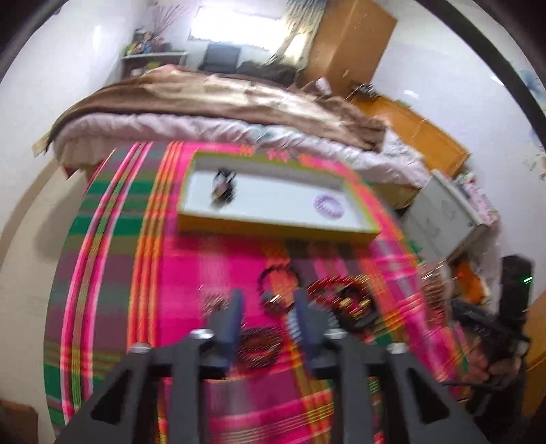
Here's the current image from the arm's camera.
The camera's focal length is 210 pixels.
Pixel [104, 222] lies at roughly 19.8 centimeters from the camera.
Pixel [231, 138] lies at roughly 60.5 centimeters from the camera.
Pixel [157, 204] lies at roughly 24.4 centimeters from the camera.
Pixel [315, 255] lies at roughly 26.4 centimeters from the camera.
